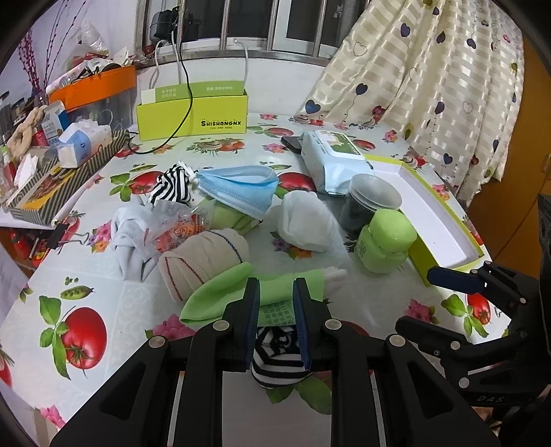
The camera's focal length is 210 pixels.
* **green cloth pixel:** column 220, row 295
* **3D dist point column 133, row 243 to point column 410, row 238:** 262 mm.
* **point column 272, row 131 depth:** 498 mm.
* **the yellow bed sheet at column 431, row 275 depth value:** Not in the image.
